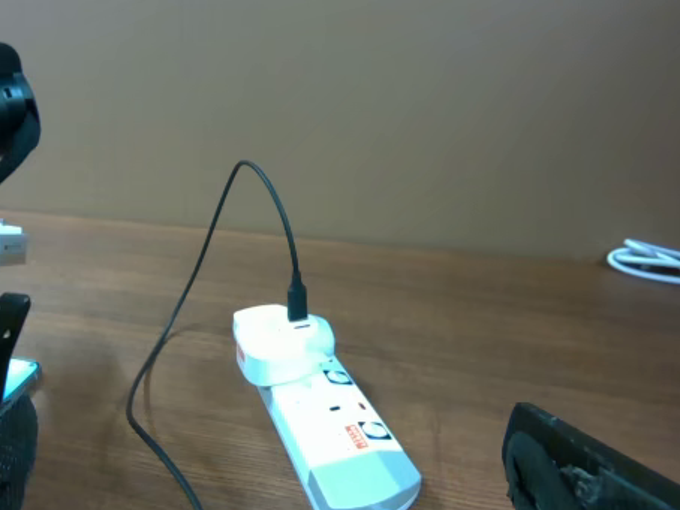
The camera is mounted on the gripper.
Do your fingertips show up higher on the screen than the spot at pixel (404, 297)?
No.
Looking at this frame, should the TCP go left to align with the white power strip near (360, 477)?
No
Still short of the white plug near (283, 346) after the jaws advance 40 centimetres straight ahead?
No
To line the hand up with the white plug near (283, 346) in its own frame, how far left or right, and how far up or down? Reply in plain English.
Shift 0.8 centimetres right and 13.2 centimetres down.
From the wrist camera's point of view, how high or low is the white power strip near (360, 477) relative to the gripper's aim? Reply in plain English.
16.5 centimetres down.
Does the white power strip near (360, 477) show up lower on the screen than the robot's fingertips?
Yes.
